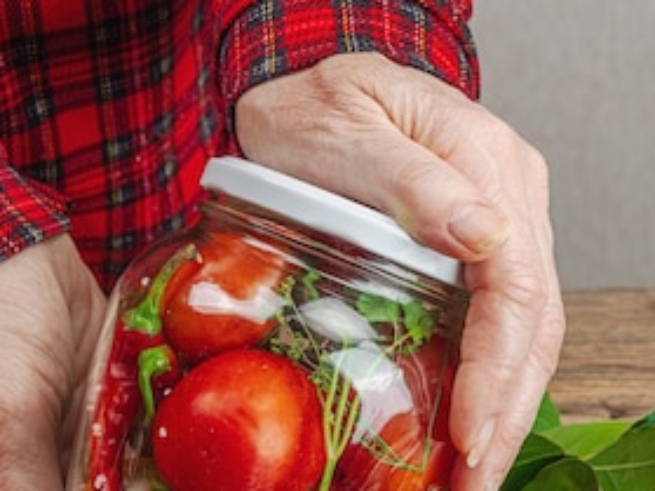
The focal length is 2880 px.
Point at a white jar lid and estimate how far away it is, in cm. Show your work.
Position in the image: (327, 214)
Edges: (207, 163), (458, 271)
Apparent size = √((458 − 207)² + (271 − 163)²) = 273 px
Real size ≈ 8.1 cm
Depth = focal length × real size ÷ apparent size = 2880 × 8.1 ÷ 273 = 85.5 cm
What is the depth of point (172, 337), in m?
0.88
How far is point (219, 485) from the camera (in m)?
0.86
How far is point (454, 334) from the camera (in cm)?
90.5
